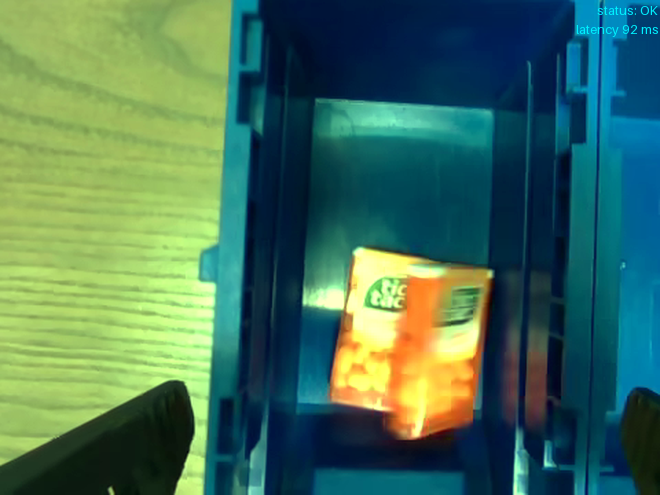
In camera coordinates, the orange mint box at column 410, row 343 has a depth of 16.5 centimeters.
